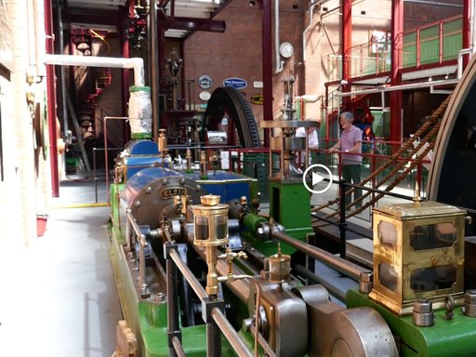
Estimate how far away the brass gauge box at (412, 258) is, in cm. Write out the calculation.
Edge pixels: (407, 202), (407, 314)
Physical span ≈ 26.9 cm
Span in pixels = 314 − 202 = 112 px
Focal length ≈ 500 px
Distance from the camera = focal length × physical span ÷ span in pixels = 500 × 26.9 ÷ 112 = 120.1 cm
